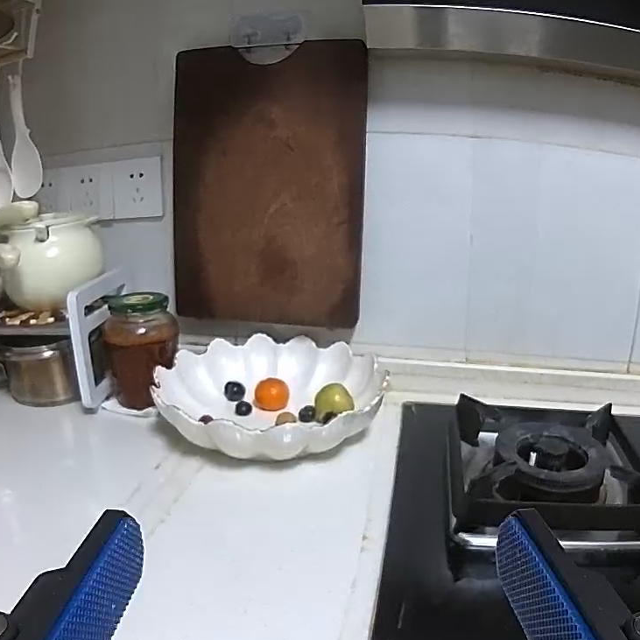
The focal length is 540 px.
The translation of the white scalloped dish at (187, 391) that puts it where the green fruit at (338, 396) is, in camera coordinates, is 0.19 m right, 0.00 m down and 0.05 m back.
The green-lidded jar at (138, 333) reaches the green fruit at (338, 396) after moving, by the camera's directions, 0.25 m right, 0.08 m down and 0.03 m back.
